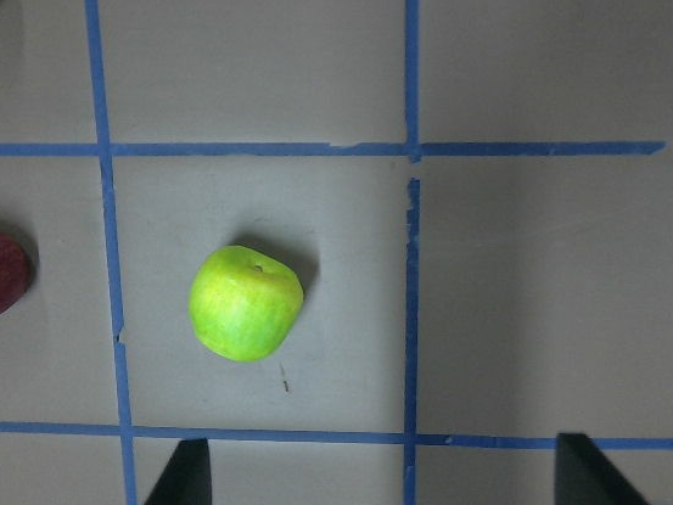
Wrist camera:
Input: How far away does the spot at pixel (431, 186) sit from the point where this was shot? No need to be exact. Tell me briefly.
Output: Depth: 0.43 m.
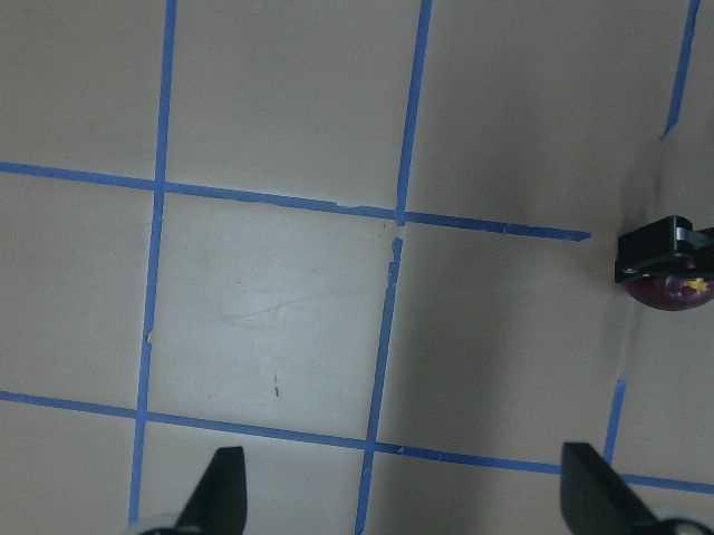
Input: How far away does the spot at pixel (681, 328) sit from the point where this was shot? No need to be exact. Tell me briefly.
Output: Depth: 0.51 m.
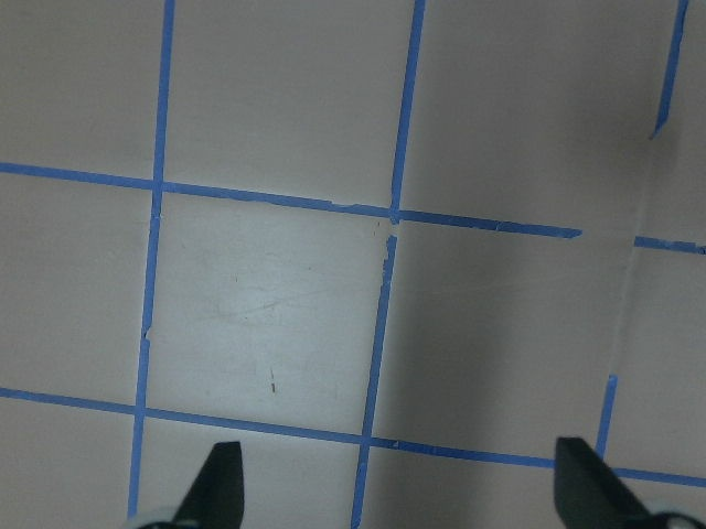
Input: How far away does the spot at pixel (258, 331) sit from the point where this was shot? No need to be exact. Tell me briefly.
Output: Depth: 0.52 m.
